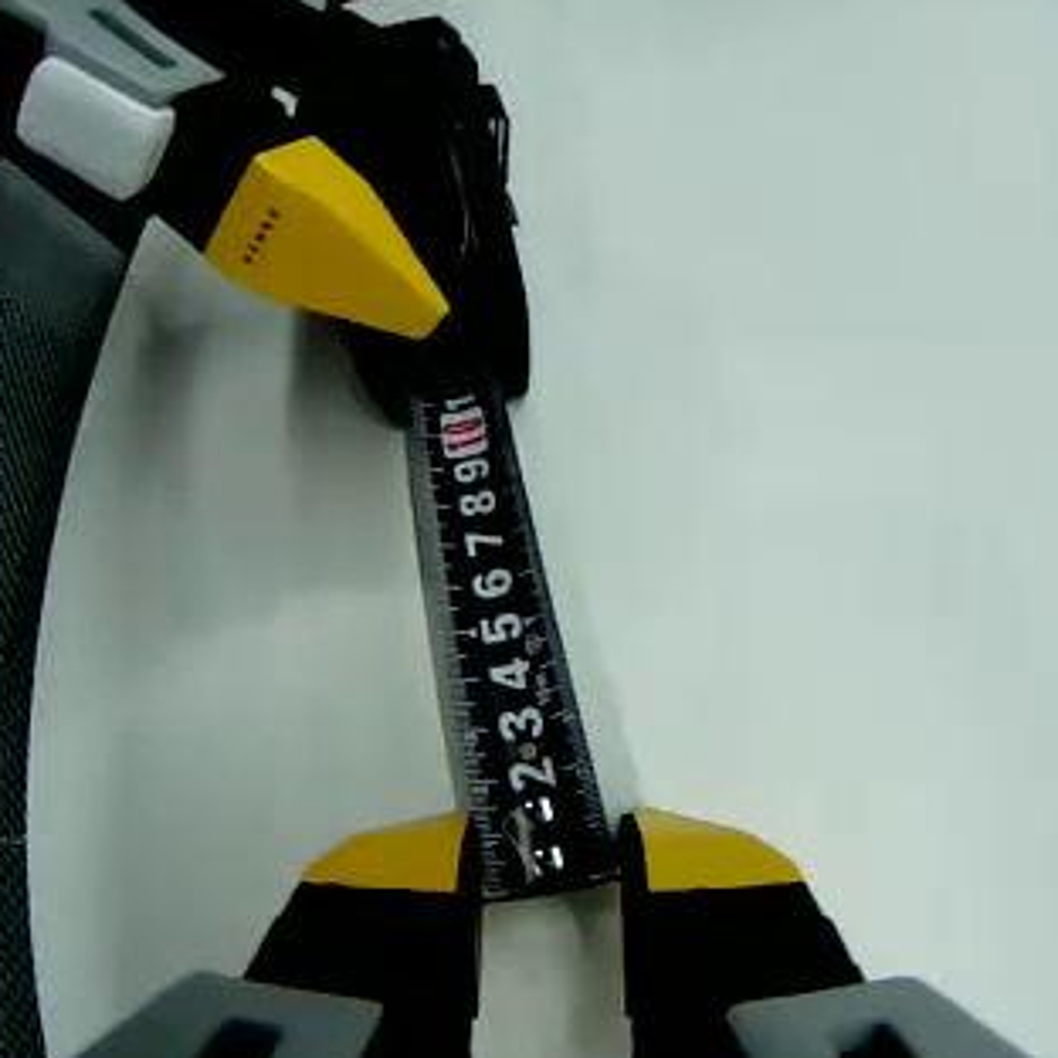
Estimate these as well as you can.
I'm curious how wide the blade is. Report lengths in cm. approx. 2.3 cm
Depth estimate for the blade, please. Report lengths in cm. approx. 13.1 cm
